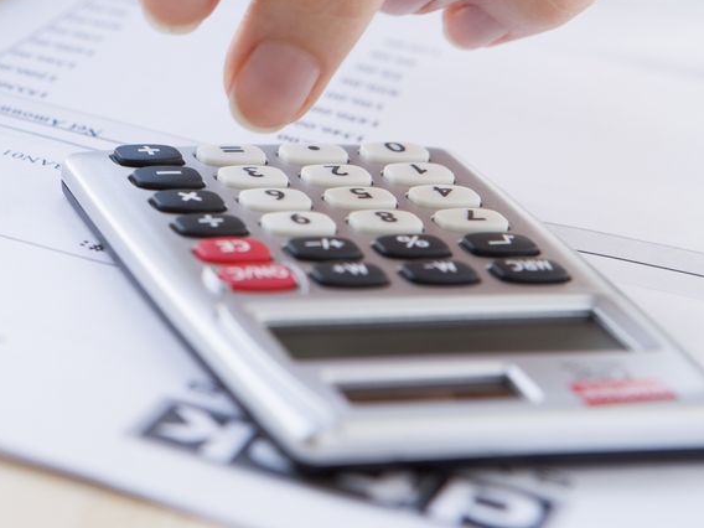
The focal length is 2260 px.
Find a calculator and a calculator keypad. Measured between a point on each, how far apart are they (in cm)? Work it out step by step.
Calculator: pixel (396, 309), depth ≈ 36.7 cm
Calculator keypad: pixel (331, 220), depth ≈ 39.3 cm
Gap in the image plane ≈ 1.4 cm
Depth gap = 39.3 − 36.7 = 2.6 cm
Straight-line distance = √(gap in the image plane² + depth gap²) = √(1.4² + 2.6²) = 3.0 cm
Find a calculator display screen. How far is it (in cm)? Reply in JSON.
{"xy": [448, 338], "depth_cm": 36.3}
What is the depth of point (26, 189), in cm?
42.1
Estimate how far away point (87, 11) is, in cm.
52.2
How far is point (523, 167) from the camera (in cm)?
45.2
